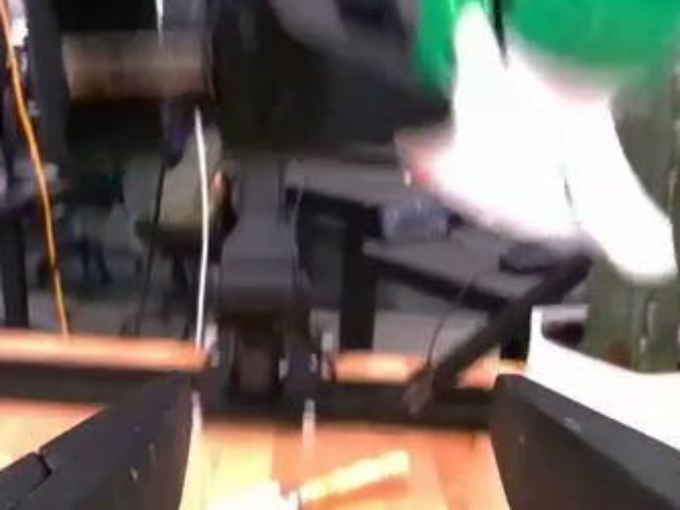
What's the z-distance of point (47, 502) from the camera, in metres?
0.059 meters
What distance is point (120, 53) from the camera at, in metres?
0.185 meters
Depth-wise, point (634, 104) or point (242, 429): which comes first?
point (634, 104)
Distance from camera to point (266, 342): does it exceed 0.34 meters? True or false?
true
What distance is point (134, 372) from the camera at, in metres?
0.672 meters
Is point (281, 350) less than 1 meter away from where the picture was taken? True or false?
true
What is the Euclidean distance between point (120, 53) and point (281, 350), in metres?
0.466 meters
